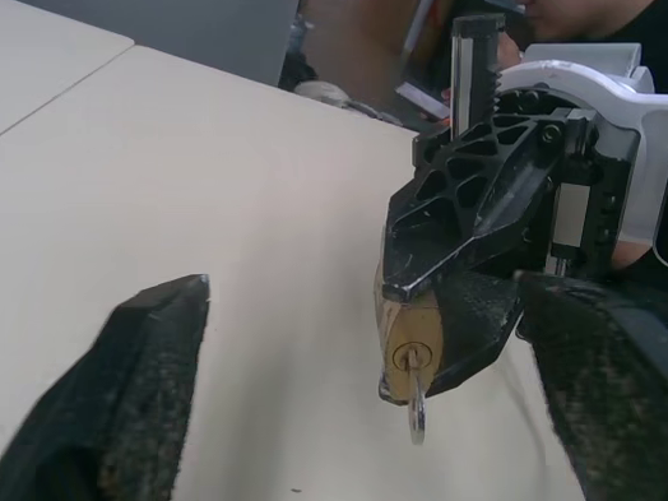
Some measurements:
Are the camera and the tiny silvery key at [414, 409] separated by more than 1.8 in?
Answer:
yes
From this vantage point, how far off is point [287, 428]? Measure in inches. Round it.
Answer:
The camera is 9 in from point [287, 428].
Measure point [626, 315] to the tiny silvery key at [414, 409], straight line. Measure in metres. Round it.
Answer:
That's roughly 0.05 m.
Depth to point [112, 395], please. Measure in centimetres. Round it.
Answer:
Approximately 6 cm.
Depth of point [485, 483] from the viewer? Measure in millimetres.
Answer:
About 236 mm from the camera.
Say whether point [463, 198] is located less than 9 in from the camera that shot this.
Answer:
yes
